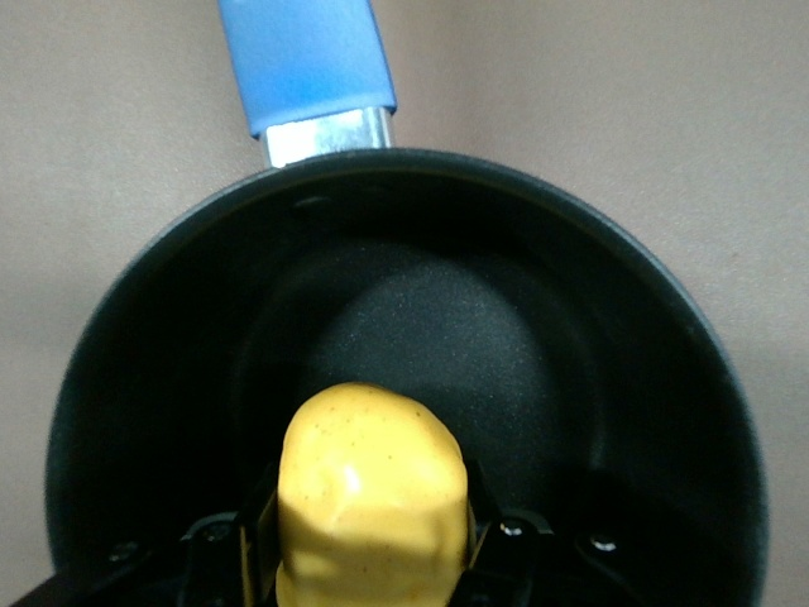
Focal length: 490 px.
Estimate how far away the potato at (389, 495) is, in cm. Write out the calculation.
Real size ≈ 5.3 cm
Edges: (278, 495), (467, 495)
Size in the image = 467 - 278 = 189 px
Distance = focal length * real size / size in the image = 490 * 5.3 / 189 = 13.7 cm
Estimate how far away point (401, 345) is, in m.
0.192
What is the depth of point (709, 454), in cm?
11.7
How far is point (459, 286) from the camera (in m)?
0.187
